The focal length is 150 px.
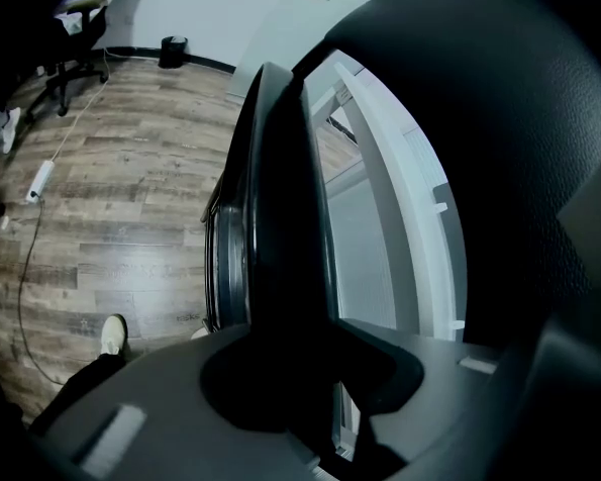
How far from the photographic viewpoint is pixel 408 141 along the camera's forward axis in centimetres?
63.5

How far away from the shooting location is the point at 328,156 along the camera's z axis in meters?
1.302

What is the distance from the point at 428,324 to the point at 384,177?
0.779ft

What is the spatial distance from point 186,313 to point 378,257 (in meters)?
1.023

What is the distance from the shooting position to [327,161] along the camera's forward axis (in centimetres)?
127.0

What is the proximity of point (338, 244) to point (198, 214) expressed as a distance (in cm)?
88.5

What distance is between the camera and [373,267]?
2.800ft

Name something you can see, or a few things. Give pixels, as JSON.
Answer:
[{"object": "dark slab", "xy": [280, 190]}]

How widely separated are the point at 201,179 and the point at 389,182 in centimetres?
86.2

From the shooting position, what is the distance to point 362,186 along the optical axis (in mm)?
903

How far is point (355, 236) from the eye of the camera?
0.962 m

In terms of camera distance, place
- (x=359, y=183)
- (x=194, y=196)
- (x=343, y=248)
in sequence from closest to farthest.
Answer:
(x=194, y=196), (x=359, y=183), (x=343, y=248)

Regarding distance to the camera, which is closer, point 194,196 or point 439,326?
point 439,326

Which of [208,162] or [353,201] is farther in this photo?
[353,201]

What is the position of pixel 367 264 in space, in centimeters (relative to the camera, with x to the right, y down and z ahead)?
(41.4, 14.7, 88.9)

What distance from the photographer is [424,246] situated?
170 mm

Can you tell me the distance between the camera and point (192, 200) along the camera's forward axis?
0.663 meters

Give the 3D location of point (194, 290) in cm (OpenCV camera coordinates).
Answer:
(-47.4, 21.8, 58.5)
